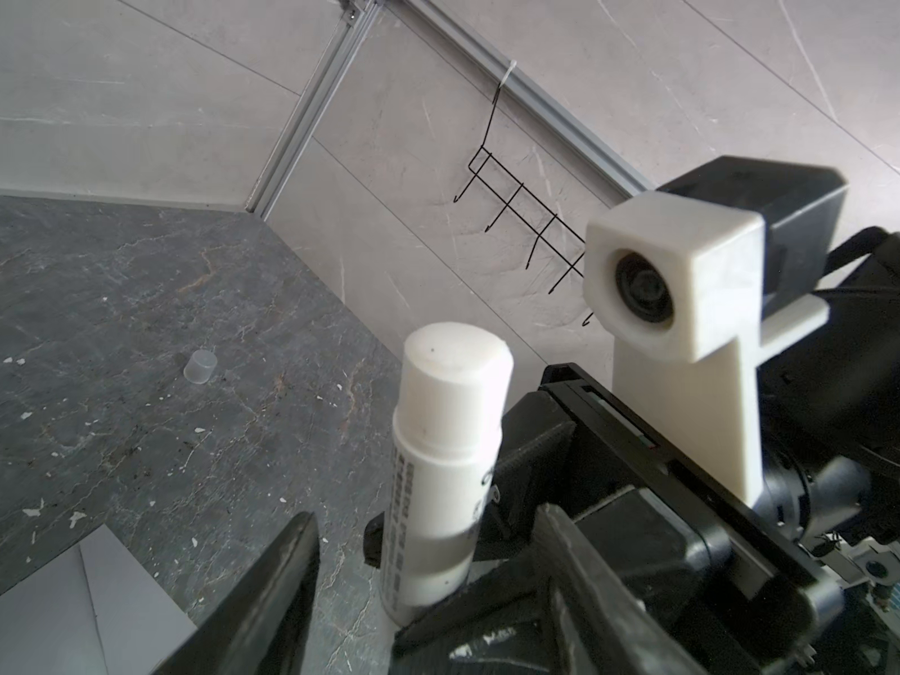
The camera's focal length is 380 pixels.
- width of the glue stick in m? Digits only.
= 0.022
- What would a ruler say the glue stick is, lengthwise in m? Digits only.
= 0.072
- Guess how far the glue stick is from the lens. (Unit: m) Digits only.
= 0.074
